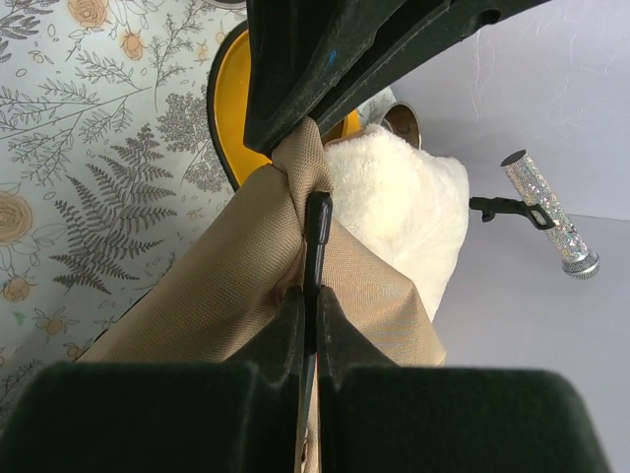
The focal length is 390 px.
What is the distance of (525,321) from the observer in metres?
0.64

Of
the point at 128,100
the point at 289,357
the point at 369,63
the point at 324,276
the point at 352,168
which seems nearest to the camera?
the point at 289,357

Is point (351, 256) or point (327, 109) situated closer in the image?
point (327, 109)

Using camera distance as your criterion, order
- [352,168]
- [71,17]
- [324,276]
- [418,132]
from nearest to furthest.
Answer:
[324,276] → [71,17] → [352,168] → [418,132]

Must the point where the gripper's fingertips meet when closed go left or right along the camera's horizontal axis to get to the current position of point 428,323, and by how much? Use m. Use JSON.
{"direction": "right", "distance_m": 0.066}

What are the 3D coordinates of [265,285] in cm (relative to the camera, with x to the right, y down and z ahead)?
(-1.7, 1.5, 12.9)

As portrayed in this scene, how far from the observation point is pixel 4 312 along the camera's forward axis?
295 mm

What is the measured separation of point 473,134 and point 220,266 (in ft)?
2.09

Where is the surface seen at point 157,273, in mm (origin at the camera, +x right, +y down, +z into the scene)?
(-157, 32, 384)

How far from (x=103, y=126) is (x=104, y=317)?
0.17 metres

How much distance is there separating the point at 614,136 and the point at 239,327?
0.62m

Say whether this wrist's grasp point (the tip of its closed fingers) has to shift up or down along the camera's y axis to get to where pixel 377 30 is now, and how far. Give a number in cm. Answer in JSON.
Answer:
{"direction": "up", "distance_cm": 7.3}

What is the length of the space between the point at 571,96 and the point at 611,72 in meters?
0.05

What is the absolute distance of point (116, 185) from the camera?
1.114 ft

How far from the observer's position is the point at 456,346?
0.67m

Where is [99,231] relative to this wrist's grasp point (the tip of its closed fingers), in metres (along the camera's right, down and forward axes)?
(-0.187, -0.028, 0.187)

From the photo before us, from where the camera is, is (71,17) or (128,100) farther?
(128,100)

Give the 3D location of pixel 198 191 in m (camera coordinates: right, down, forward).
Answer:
(-0.121, -0.051, 0.400)

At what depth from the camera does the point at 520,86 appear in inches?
21.21

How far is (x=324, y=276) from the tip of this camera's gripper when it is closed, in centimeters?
1.0

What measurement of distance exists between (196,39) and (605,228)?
0.69 meters

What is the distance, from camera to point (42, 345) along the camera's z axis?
0.32 m

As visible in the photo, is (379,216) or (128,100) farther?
(379,216)

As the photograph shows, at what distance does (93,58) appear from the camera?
0.31 m

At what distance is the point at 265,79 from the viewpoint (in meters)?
0.12

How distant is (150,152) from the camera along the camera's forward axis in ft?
1.17

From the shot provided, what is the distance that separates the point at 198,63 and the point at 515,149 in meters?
0.52
